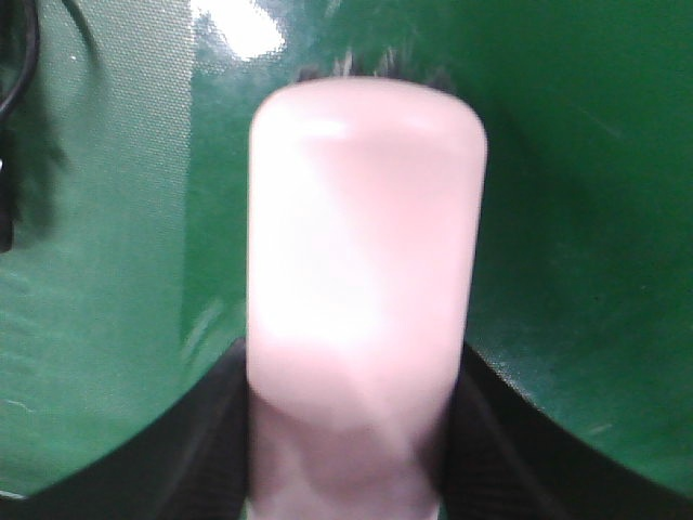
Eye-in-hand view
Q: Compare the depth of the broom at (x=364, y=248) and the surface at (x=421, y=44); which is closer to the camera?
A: From the camera's viewpoint, the closer of the broom at (x=364, y=248) and the surface at (x=421, y=44) is the broom at (x=364, y=248).
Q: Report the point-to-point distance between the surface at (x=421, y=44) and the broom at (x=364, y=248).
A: The direct distance between the surface at (x=421, y=44) and the broom at (x=364, y=248) works out to 0.094 metres.
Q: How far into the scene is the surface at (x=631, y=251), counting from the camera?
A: From the lens, the surface at (x=631, y=251) is about 0.183 metres away.
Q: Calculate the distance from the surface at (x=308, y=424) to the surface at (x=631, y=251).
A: As the crow flies, the surface at (x=308, y=424) to the surface at (x=631, y=251) is 0.145 metres.
